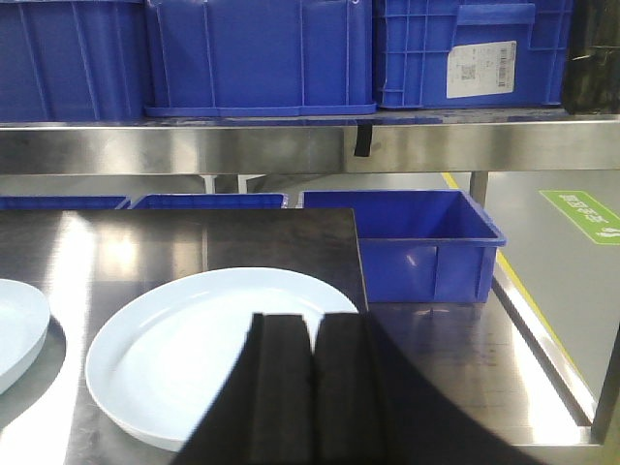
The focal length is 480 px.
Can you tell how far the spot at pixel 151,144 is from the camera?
588 mm
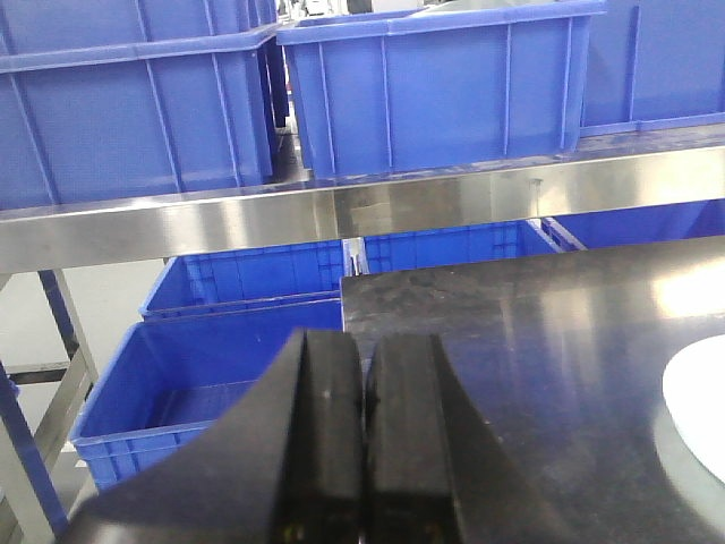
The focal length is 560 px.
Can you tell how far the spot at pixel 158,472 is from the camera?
69 mm
